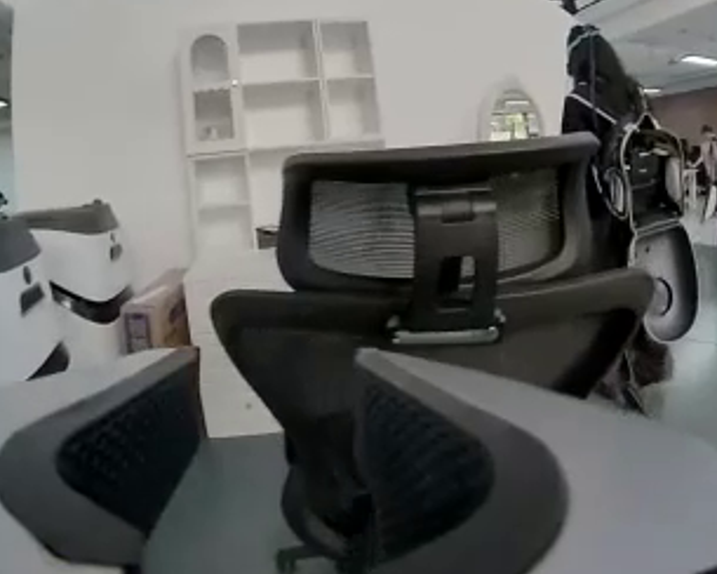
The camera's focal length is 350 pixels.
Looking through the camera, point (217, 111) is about 1.4 m away.
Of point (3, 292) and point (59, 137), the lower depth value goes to point (3, 292).
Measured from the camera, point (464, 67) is 1.9 m away.
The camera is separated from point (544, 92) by 2.1 m.
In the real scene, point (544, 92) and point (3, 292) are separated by 2.9 m, point to point.
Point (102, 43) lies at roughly 1.3 m from the camera.
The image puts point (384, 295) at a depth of 0.3 m.
